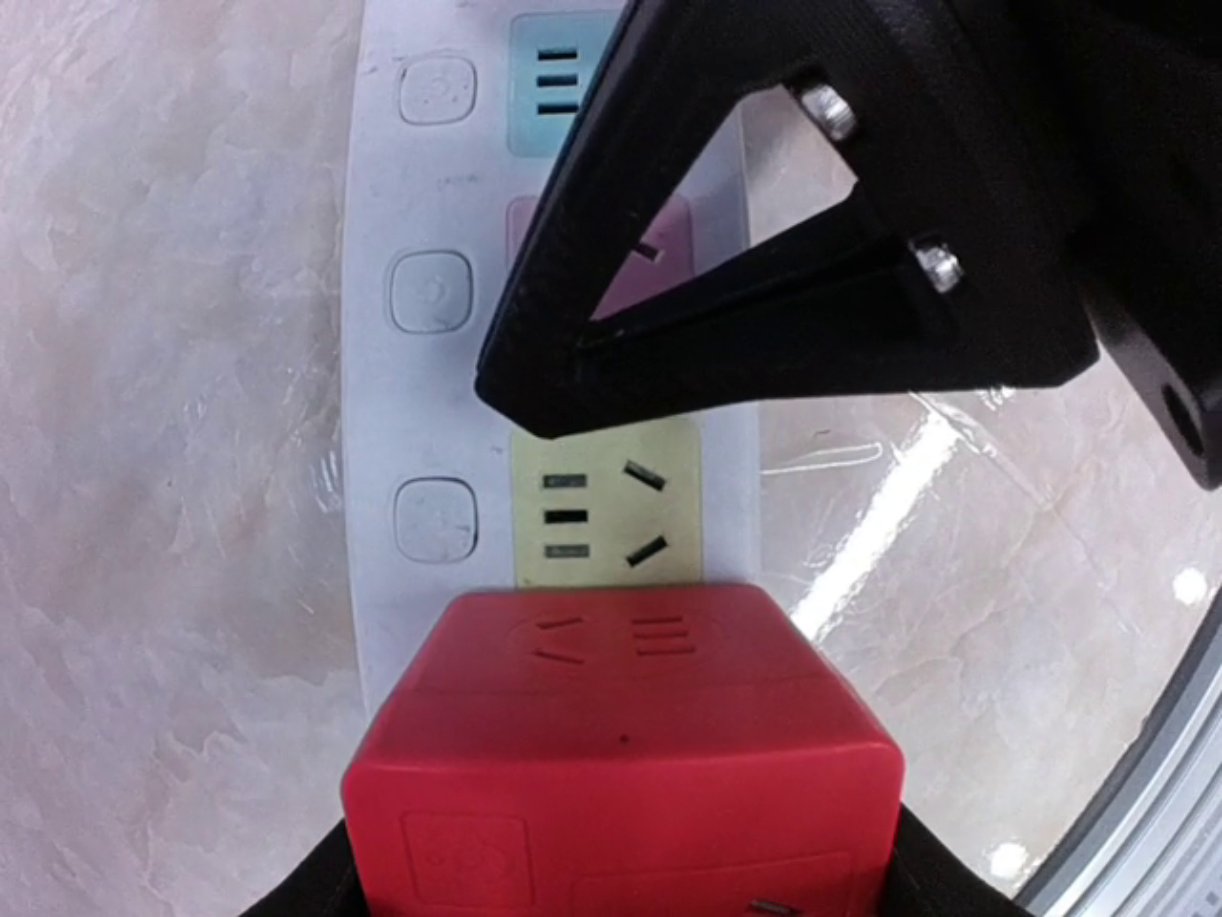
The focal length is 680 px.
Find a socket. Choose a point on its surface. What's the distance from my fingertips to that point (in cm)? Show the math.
Where the fingertips would meet: pixel (621, 793), depth ≈ 9.4 cm
Socket: pixel (608, 497), depth ≈ 11.7 cm
Ahead = object depth − fingertip depth = 11.7 − 9.4 = 2.3 cm
Right of the fingertips ≈ -0.2 cm
Down from the fingertips ≈ -4.4 cm
Straight-line distance = √(ahead² + right² + down²) = √(2.3² + (-0.2)² + (-4.4)²) = 5.0 cm
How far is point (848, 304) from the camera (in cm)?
7.9
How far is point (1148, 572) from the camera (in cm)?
15.9
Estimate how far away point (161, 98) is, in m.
0.141
